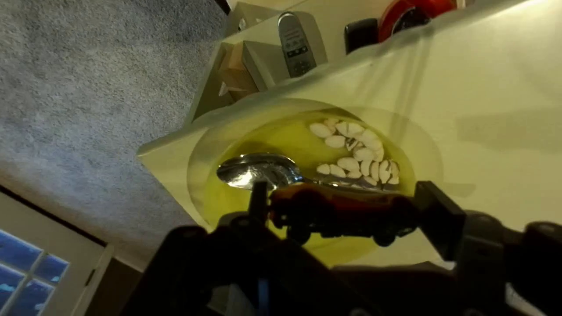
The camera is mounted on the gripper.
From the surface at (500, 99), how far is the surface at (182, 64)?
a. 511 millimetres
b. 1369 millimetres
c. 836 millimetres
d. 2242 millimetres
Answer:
b
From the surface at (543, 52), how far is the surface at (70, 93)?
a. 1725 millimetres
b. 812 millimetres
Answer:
a
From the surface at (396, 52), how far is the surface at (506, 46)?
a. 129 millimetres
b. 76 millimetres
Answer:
b
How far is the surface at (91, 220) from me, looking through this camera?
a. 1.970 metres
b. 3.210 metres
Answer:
a
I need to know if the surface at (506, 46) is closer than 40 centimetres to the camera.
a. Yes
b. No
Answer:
a
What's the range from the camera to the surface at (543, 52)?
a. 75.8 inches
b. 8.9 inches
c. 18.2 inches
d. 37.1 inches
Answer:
b
